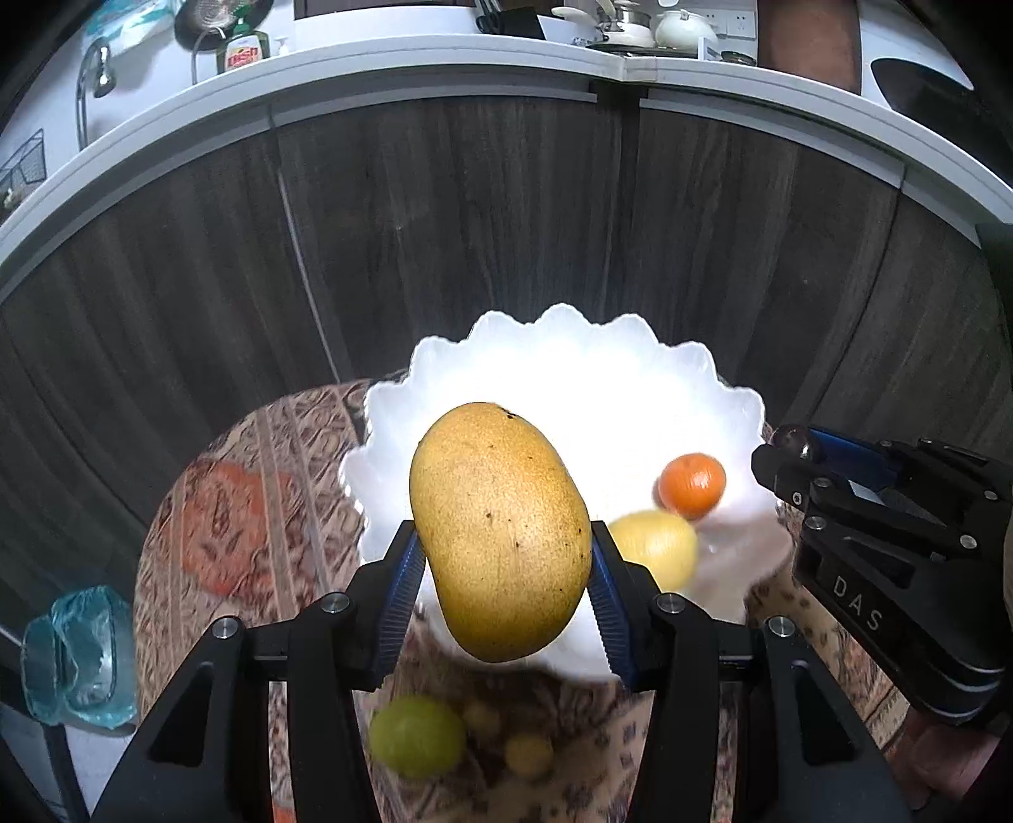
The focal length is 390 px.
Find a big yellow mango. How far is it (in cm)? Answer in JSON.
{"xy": [497, 528], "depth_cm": 9.3}
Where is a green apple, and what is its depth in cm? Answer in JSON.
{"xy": [415, 735], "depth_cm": 13.3}
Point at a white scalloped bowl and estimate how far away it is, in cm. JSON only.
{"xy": [608, 367], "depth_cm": 31.9}
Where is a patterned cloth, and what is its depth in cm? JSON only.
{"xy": [254, 506], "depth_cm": 26.3}
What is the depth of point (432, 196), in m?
0.376
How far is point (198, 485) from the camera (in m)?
0.273
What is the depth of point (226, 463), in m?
0.293
